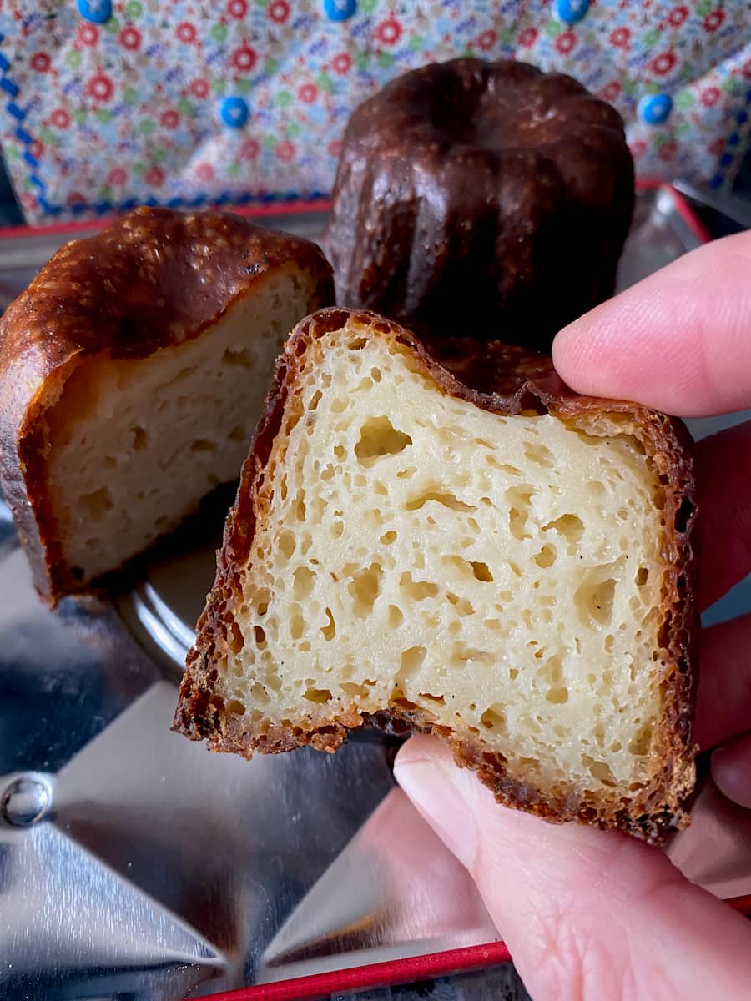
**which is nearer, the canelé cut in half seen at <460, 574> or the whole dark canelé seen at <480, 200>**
The canelé cut in half.

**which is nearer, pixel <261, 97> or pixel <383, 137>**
Pixel <383, 137>.

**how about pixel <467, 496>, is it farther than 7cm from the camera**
Yep.

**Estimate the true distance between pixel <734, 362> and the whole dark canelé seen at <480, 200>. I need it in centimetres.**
About 5.6cm apart.

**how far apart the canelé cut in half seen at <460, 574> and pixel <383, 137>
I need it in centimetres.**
Straight line: 8.0cm.

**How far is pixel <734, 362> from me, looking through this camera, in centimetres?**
Depth: 14.8cm.

